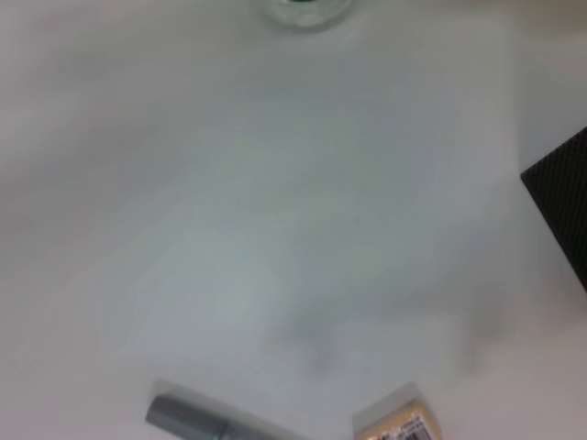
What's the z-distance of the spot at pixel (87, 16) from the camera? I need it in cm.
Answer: Its depth is about 27.5 cm.
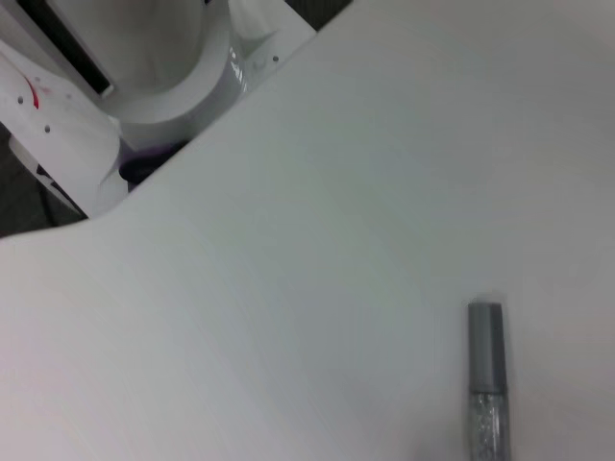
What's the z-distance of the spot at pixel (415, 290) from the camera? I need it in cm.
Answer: Its depth is about 22.6 cm.
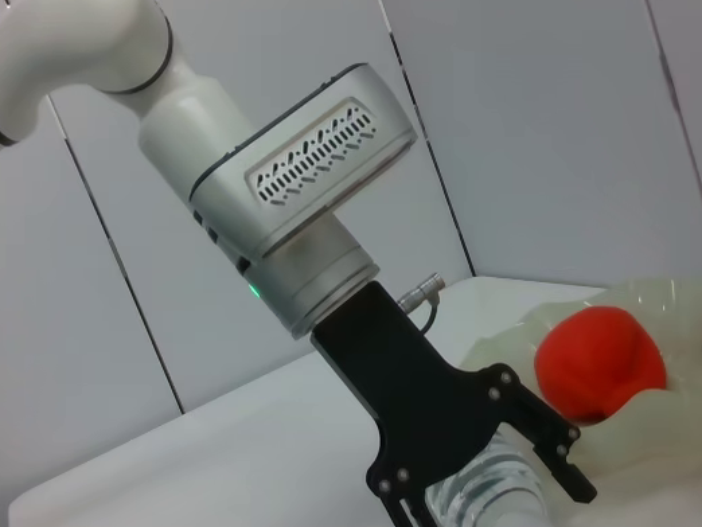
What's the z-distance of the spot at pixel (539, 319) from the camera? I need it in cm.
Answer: Its depth is about 63.4 cm.
